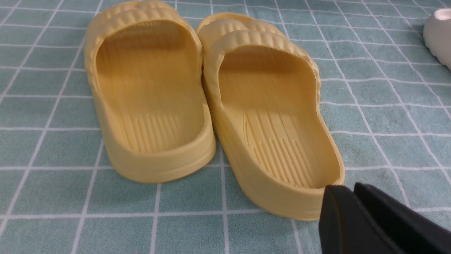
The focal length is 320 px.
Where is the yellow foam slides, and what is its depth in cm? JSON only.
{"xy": [211, 106], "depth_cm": 26.4}
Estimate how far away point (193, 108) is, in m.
0.26
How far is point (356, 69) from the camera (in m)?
0.36
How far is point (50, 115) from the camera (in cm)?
26.9
